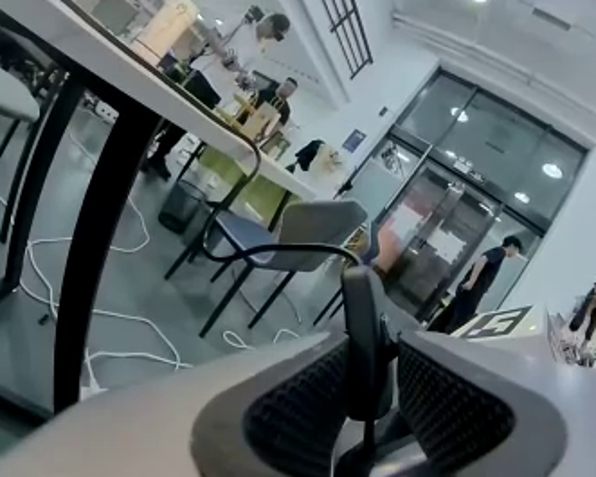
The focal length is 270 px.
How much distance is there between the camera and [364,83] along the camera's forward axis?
15.702 ft

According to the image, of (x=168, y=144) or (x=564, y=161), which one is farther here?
(x=564, y=161)

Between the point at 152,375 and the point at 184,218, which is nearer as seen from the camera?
the point at 152,375

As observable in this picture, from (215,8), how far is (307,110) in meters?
2.557

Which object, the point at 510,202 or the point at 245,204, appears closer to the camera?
the point at 245,204

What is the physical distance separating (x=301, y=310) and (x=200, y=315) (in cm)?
83.6

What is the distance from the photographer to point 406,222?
4.448 m

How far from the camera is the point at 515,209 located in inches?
141.88

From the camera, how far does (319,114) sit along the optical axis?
16.725 ft

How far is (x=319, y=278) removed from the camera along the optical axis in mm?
2770

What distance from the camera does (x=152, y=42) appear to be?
21.04 inches

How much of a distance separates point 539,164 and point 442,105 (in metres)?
2.208

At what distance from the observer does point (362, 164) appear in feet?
16.111

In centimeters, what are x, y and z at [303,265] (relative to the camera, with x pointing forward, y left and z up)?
(119.3, -2.1, -11.7)

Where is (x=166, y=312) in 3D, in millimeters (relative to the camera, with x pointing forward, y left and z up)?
(1108, 534, -299)

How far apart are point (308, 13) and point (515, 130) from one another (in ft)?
13.561

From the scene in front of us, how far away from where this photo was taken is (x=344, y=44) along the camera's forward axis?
13.447ft
